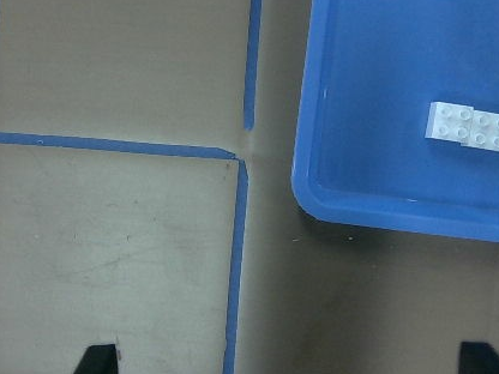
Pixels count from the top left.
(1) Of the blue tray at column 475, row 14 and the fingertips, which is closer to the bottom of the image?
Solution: The fingertips.
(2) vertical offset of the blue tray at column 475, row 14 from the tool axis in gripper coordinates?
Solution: Up 0.14 m.
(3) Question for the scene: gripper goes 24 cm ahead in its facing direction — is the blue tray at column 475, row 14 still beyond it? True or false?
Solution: True.
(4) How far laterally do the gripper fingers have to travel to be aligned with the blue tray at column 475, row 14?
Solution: Right 0.19 m.
